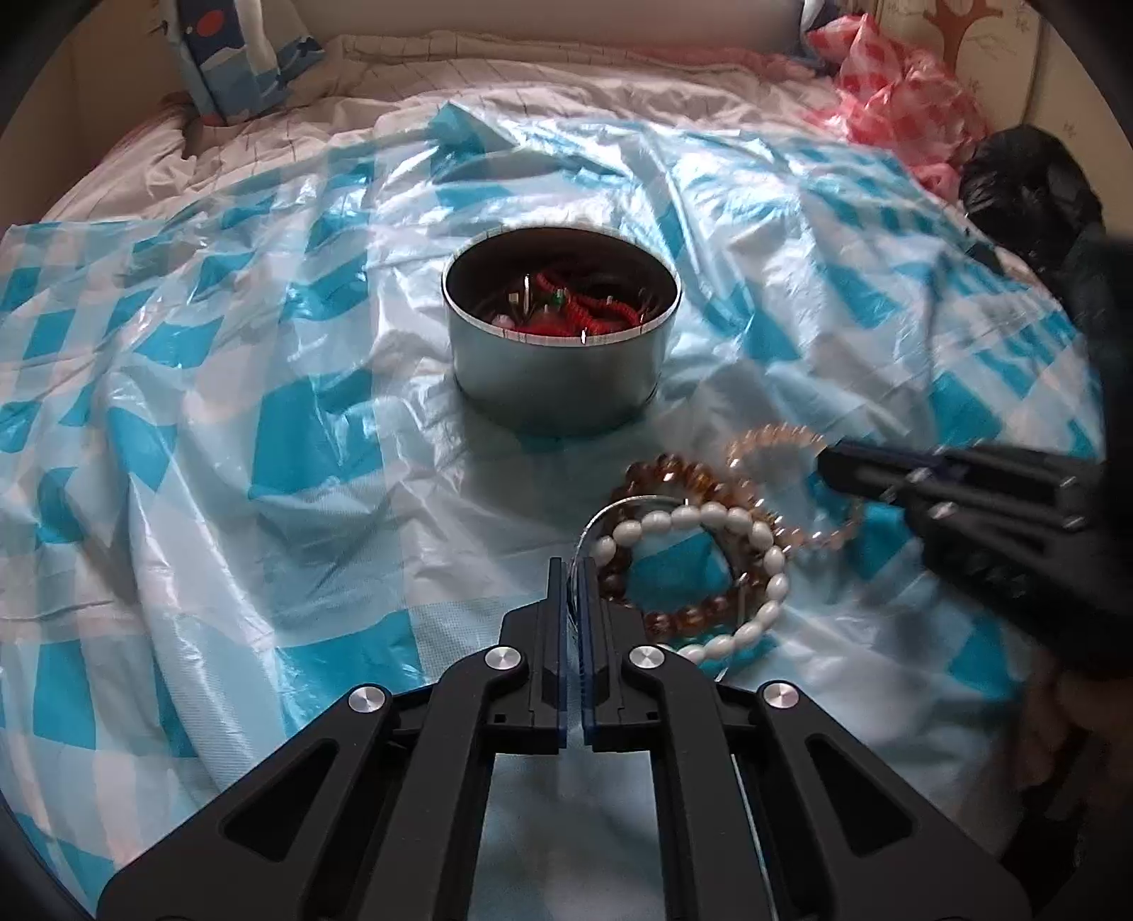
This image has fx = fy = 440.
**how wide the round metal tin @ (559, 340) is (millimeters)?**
~84 millimeters

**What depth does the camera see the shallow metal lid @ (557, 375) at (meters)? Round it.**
~0.15 meters

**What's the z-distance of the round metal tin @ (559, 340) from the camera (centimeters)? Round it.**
~14 centimeters

